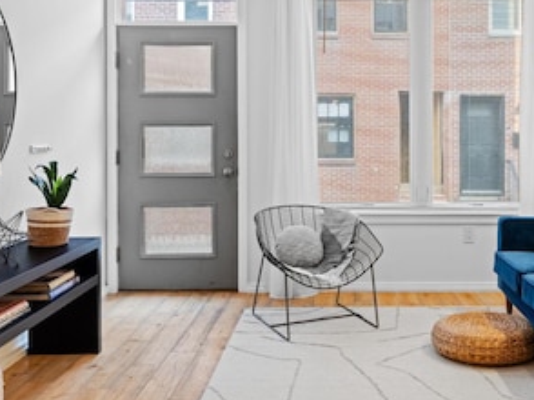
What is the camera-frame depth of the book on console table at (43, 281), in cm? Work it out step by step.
Edges: (22, 294), (73, 269)
Real span parallel to the image plane: about 25.7 cm
Span in the image = sqrt((73 - 22)^2 + (294 - 269)^2) = 57 px
Focal length: about 700 px
Depth = focal length * real span / span in the image = 700 * 25.7 / 57 = 315.6 cm
